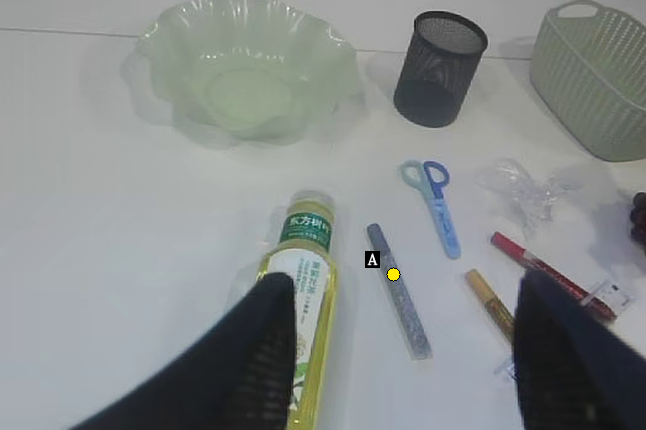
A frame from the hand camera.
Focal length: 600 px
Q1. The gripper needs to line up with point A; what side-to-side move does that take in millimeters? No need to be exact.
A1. 6 millimeters left

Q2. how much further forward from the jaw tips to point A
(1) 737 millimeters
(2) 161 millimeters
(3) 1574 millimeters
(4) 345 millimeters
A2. (4)

